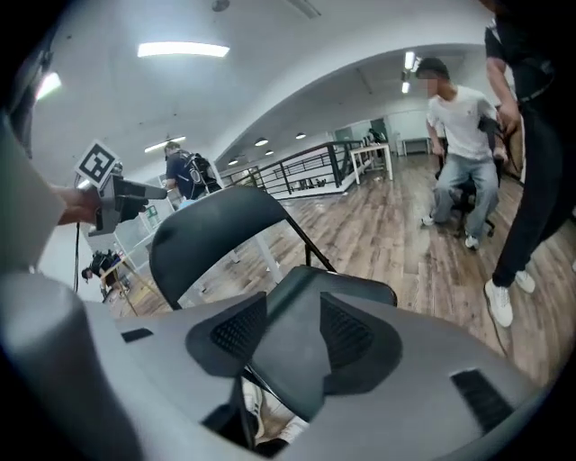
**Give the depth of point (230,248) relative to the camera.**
roughly 0.393 m

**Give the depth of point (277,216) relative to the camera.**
roughly 0.476 m

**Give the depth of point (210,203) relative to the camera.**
roughly 0.371 m

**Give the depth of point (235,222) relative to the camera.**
roughly 0.398 m

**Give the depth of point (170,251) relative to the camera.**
roughly 0.286 m

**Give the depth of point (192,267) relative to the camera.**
roughly 0.315 m

